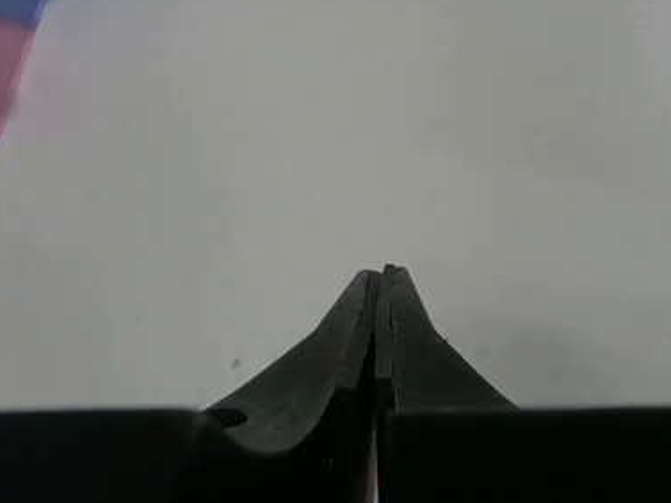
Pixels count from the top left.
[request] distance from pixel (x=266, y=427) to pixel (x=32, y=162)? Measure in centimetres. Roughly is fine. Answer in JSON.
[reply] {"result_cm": 41}
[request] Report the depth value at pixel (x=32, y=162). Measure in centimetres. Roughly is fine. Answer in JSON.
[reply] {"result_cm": 43}
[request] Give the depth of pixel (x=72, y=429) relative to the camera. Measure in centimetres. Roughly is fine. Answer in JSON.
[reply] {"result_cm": 4}
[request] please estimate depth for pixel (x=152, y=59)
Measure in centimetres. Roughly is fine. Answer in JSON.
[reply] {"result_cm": 37}
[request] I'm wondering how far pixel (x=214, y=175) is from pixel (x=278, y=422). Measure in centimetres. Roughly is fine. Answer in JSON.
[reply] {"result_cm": 29}
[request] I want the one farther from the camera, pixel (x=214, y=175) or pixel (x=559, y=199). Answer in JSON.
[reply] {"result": "pixel (x=214, y=175)"}
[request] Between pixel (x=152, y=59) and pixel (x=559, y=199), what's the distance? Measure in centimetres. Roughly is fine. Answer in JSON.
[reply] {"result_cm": 23}
